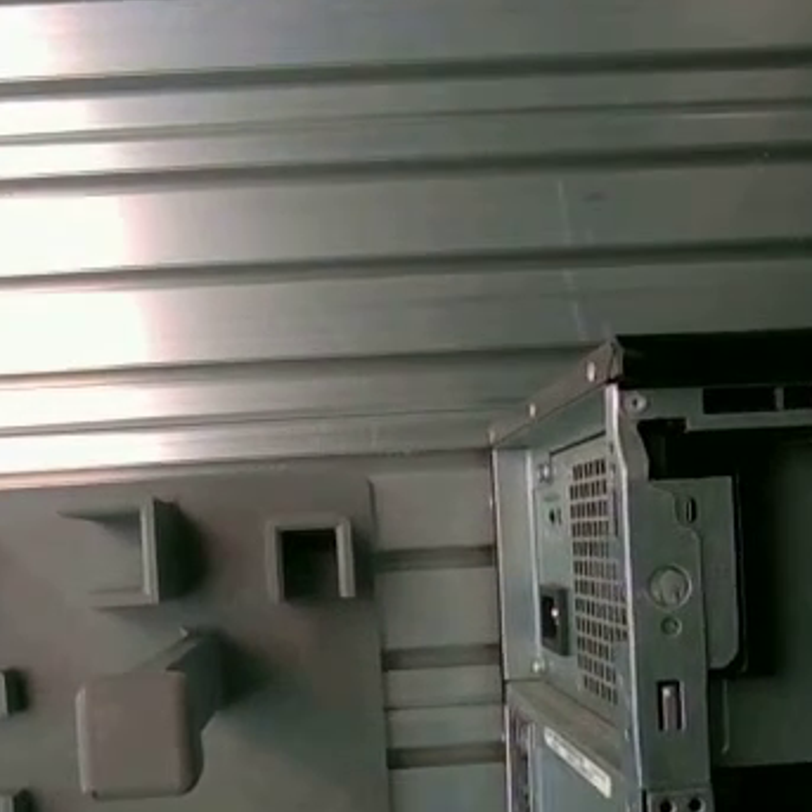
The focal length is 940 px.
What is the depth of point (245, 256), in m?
0.38
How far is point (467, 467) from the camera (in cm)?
37.9
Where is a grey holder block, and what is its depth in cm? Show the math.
Location: (143, 720)
Edge pixels: (149, 661), (149, 796)
Apparent size = 796 - 661 = 135 px
Real size ≈ 3.3 cm
Distance = focal length * real size / apparent size = 940 * 3.3 / 135 = 23.0 cm
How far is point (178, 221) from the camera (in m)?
0.38
